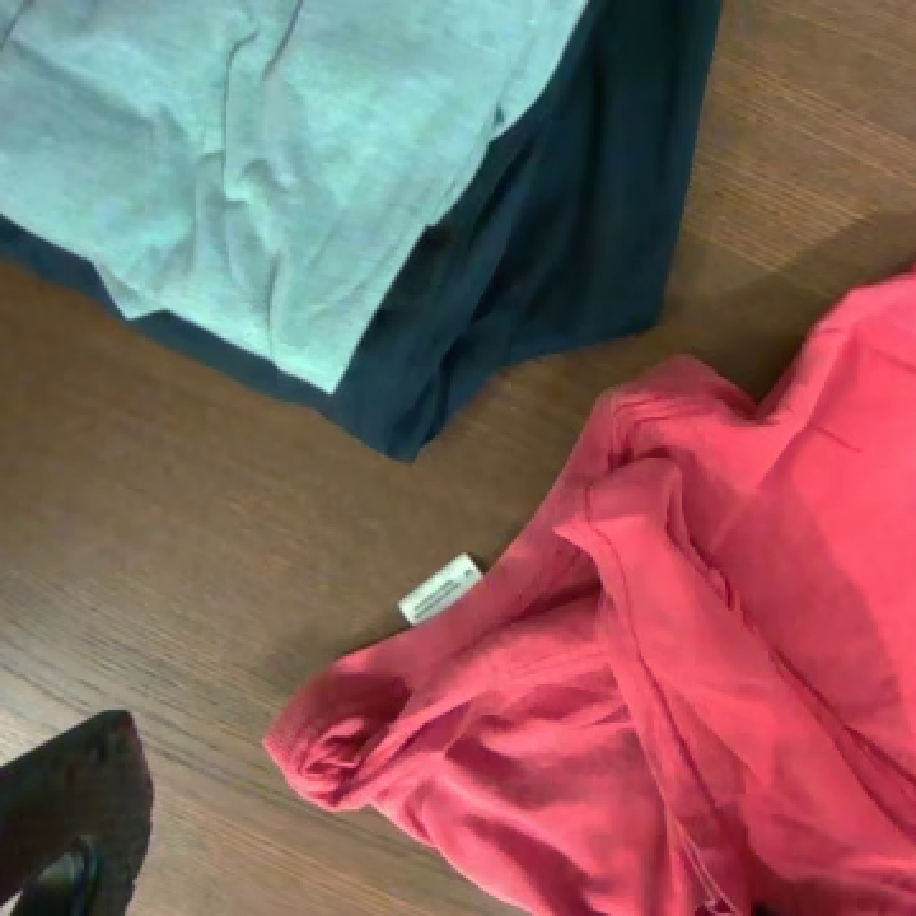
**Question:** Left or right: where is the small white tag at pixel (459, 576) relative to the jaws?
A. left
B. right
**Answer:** A

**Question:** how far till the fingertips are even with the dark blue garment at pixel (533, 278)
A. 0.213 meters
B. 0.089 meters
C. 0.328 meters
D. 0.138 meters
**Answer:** A

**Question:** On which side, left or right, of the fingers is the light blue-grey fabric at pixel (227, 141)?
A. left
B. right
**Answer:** A

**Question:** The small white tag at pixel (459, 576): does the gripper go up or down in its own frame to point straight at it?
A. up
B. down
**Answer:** B

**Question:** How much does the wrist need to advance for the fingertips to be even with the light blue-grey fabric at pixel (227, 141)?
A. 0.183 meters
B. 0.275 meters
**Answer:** A

